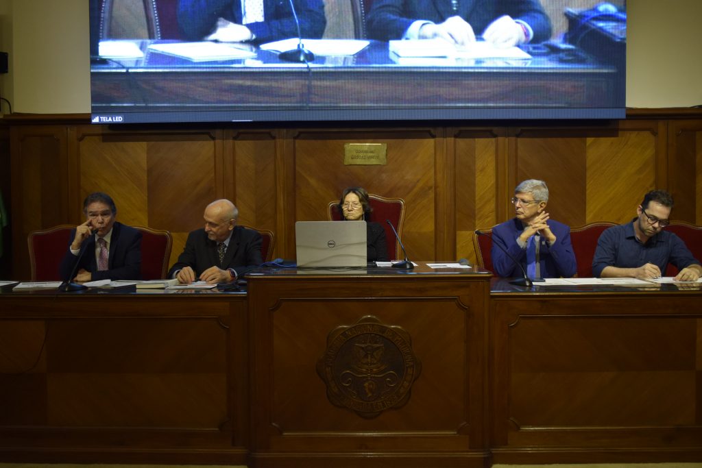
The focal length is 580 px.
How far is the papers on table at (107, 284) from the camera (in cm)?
285.0
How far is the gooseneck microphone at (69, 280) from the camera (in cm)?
259.4
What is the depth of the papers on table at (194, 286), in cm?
269.9
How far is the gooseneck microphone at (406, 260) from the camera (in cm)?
271.9
